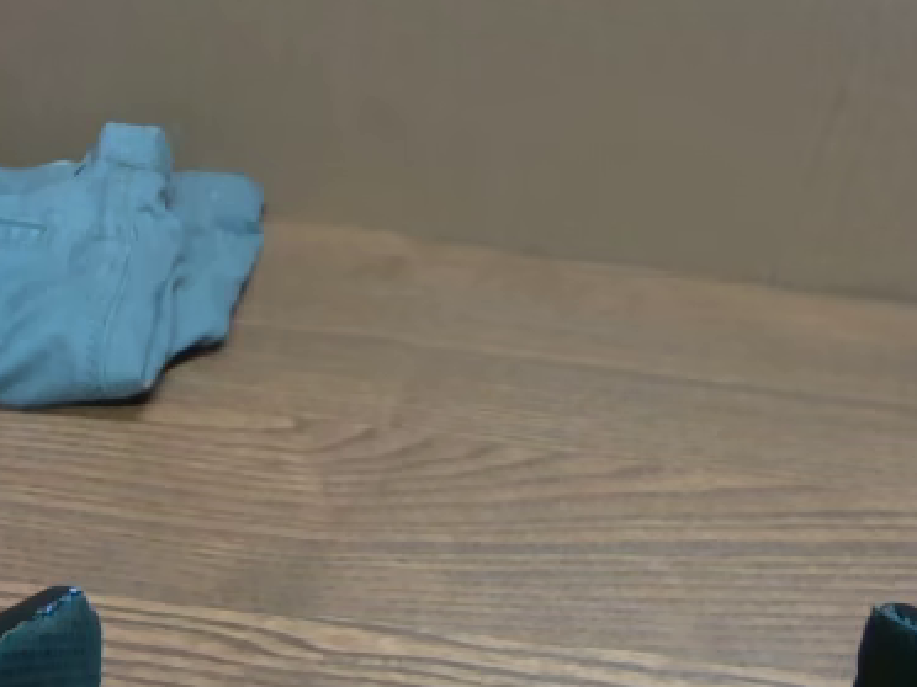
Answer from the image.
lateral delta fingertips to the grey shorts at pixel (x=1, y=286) left 24.8 centimetres
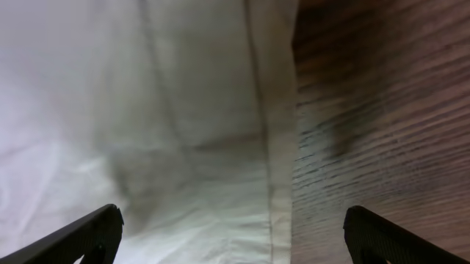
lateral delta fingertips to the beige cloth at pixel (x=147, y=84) left 3.9 centimetres
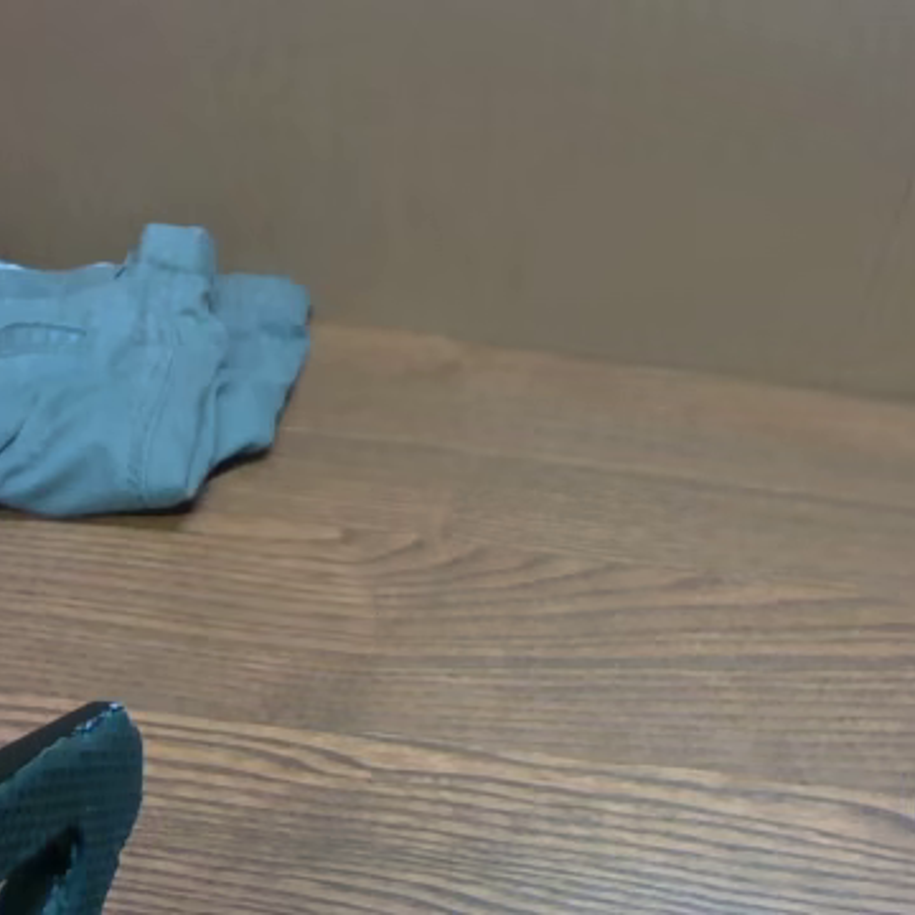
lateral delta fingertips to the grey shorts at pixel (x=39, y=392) left 24.7 centimetres
